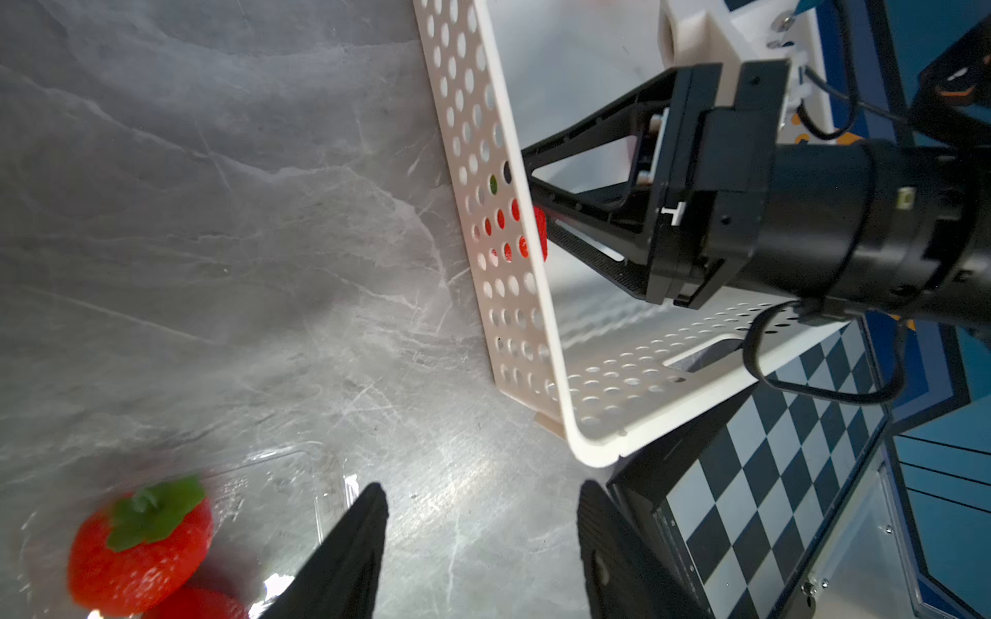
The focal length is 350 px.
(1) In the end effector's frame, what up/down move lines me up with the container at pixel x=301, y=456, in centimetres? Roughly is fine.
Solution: Move the gripper 5 cm down.
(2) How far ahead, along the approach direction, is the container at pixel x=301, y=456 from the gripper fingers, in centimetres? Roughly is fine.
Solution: About 6 cm.
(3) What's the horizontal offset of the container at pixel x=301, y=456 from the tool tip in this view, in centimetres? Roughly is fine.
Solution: It comes to 9 cm left.
